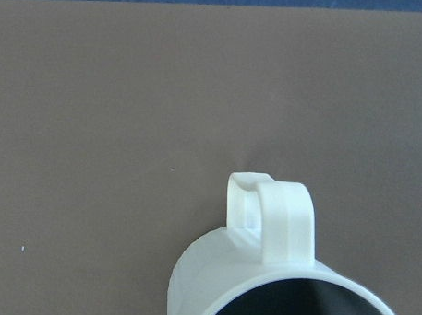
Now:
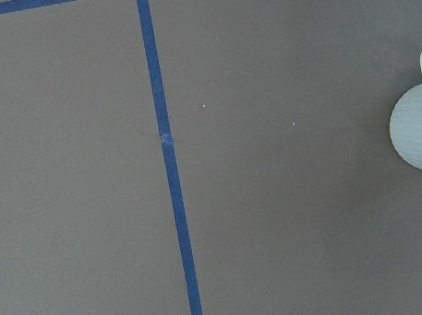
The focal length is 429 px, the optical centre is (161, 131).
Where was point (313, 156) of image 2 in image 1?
[44, 305]
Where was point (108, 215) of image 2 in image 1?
out of view
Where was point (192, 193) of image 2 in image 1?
out of view
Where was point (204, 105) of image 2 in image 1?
out of view
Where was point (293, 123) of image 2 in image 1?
[22, 248]
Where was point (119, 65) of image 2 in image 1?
out of view
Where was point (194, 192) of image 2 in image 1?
out of view
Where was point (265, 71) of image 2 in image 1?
out of view
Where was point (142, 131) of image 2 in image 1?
out of view
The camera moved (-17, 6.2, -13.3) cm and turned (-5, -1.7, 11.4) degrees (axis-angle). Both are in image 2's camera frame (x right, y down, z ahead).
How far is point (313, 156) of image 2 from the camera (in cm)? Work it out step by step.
Match in image 1: (44, 305)
Lens distortion: small
With the camera's turn undone = (44, 305) rotated by (5, 1.7, -11.4) degrees = (93, 280)
Disparity in x = 93 − 313 = -220 px
Pixels from centre = 93 − 161 = -68 px
Depth = (focal length × move right − pixels from centre × move ahead) ÷ disparity = (429 × (-17) − (-68) × (-13.3)) ÷ (-220) = (-7293 − 904.4) ÷ (-220) = -8197.4 ÷ (-220) = 37.3 cm
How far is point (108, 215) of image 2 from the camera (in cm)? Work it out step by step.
Match in image 1: out of view, so can't triangulate
Depth by eye ≈ 37.8 cm
